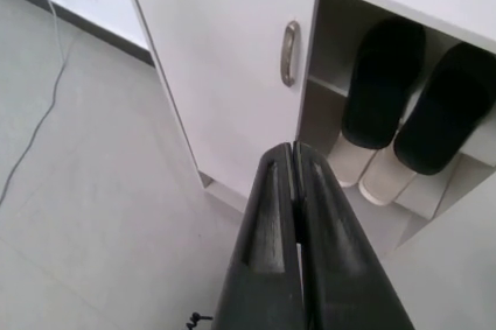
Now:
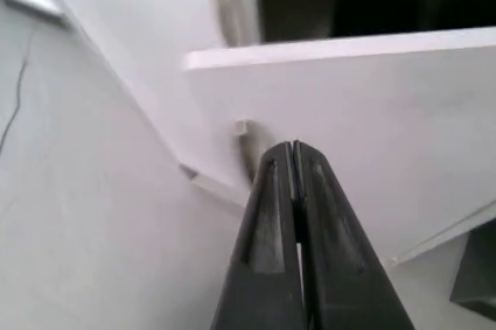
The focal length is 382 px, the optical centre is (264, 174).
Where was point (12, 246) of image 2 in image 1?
[32, 229]
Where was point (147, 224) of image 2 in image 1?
[161, 222]
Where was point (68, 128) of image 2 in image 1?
[97, 129]
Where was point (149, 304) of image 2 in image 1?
[155, 295]
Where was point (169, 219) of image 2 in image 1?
[182, 220]
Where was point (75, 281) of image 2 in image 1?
[88, 267]
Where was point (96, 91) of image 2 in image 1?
[127, 98]
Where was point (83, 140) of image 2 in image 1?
[109, 140]
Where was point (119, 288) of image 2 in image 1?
[128, 277]
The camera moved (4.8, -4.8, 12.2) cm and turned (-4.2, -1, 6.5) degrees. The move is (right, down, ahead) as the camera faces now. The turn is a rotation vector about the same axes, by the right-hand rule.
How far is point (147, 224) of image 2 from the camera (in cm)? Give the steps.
Match in image 1: (161, 222)
Lens distortion: small
With the camera's turn undone = (161, 222) rotated by (4.2, 1, -6.5) degrees = (173, 204)
Parallax in x = 173 - 147 = 26 px
Pixels from centre = 173 - 264 = -91 px
Depth = (focal length * move right - pixels from centre * move ahead) / parallax = (382 * 4.8 - (-91) * 12.2) / 26 = (1833.6 - (-1110.2)) / 26 = 2943.8 / 26 = 113.2 cm
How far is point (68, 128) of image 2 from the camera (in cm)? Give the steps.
Match in image 1: (97, 129)
Lens distortion: small
With the camera's turn undone = (97, 129) rotated by (4.2, 1, -6.5) degrees = (98, 120)
Parallax in x = 98 - 68 = 30 px
Pixels from centre = 98 - 264 = -166 px
Depth = (focal length * move right - pixels from centre * move ahead) / parallax = (382 * 4.8 - (-166) * 12.2) / 30 = (1833.6 - (-2025.2)) / 30 = 3858.8 / 30 = 128.6 cm
